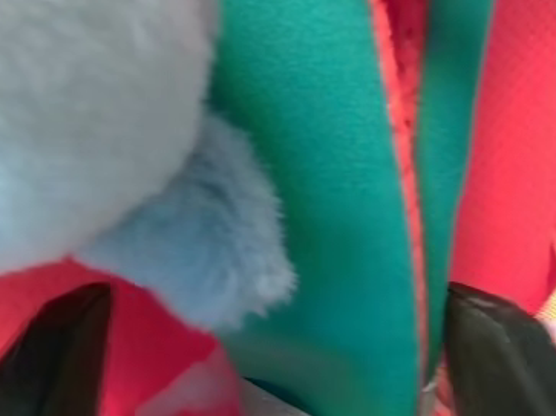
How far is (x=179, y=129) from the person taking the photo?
0.198 ft

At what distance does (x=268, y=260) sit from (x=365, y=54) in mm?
36

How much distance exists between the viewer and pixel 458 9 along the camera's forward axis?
0.100 m

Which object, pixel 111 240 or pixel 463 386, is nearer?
pixel 111 240

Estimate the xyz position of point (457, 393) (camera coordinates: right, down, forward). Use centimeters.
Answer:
(3.3, 3.5, 11.4)

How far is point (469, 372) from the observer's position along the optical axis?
0.109 meters

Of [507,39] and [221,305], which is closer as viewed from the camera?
[221,305]

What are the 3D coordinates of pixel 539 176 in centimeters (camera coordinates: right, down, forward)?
(8.4, -1.0, 20.5)

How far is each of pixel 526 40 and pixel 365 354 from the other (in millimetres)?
125

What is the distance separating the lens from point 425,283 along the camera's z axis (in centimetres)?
10.3

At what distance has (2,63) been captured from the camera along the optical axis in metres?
0.040

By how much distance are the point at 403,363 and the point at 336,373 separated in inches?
0.50

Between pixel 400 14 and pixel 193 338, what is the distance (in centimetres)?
8.2

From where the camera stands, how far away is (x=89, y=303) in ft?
0.356

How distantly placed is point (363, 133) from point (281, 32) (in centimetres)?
1.9

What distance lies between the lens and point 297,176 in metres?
0.093

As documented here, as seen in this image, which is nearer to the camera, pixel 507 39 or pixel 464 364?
pixel 464 364

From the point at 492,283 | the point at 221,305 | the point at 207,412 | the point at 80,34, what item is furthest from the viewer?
the point at 492,283

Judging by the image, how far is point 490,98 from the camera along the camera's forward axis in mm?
187

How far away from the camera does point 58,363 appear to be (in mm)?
90

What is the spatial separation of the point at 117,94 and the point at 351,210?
5.3 cm

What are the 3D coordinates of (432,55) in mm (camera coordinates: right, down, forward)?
(24, -24, 101)

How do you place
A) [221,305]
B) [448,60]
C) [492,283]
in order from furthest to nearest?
[492,283]
[448,60]
[221,305]
